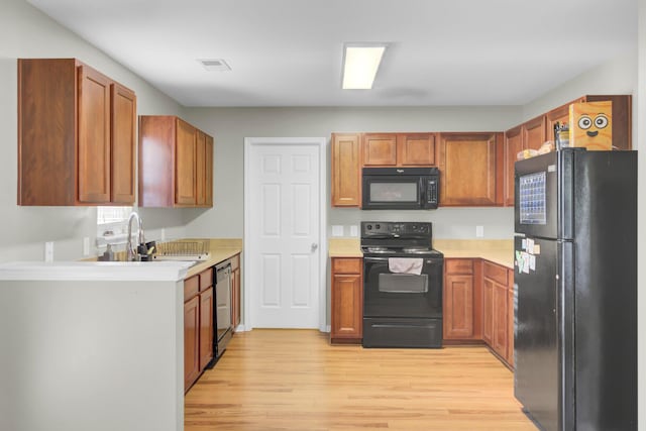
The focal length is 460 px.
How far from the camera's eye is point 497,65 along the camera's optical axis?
11.5 ft

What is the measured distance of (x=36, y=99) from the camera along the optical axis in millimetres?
2371

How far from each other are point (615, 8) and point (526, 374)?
219 centimetres

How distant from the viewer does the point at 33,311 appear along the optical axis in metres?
2.17

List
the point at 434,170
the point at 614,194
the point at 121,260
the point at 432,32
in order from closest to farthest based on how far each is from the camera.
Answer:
the point at 614,194 → the point at 432,32 → the point at 121,260 → the point at 434,170

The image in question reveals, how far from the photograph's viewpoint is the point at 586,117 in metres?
2.60

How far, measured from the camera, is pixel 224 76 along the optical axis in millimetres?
3785

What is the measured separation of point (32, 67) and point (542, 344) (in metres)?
3.18

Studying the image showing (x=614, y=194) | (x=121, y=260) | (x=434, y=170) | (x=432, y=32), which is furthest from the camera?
(x=434, y=170)

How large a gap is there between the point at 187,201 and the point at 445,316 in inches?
104

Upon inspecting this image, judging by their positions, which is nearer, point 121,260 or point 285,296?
point 121,260

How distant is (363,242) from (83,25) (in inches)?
125

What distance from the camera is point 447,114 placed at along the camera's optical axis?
191 inches

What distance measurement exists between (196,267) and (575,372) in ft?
8.24

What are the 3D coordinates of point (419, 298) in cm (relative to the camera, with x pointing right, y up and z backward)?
(91, -78, -430)

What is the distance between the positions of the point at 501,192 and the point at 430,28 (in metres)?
2.26

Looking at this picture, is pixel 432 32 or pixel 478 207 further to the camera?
pixel 478 207

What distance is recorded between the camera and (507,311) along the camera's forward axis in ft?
12.3

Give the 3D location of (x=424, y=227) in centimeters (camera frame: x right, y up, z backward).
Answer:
(107, -13, -482)

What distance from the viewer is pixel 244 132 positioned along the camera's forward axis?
4941 mm

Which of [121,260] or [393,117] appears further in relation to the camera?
[393,117]

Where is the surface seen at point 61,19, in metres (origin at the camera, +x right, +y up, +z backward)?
(-1.53, 1.15, -2.67)

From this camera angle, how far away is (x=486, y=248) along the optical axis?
4.85 meters
